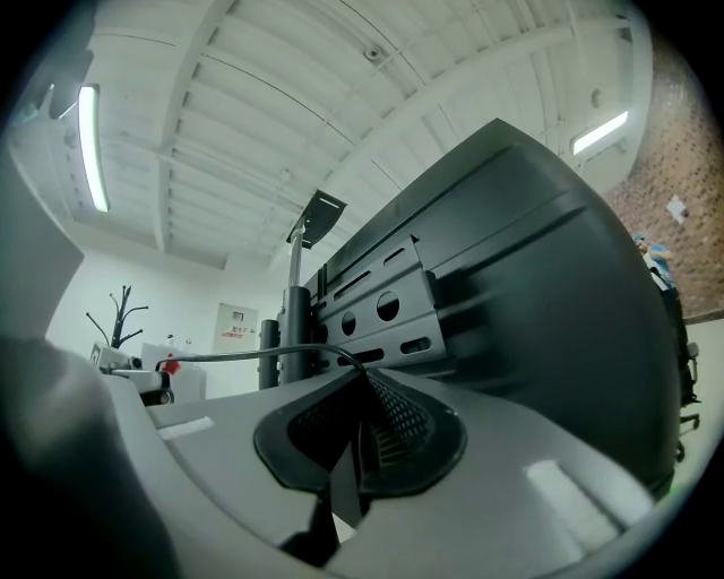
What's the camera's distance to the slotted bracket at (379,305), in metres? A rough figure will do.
Approximately 0.18 metres.
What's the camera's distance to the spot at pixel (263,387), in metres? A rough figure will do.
Approximately 0.34 metres.
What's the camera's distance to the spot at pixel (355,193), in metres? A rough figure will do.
Approximately 1.62 metres.
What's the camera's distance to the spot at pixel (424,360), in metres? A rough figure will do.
Approximately 0.12 metres.
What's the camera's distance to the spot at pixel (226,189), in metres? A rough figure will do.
Approximately 1.26 metres.
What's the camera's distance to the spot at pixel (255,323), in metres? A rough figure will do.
Approximately 1.86 metres.
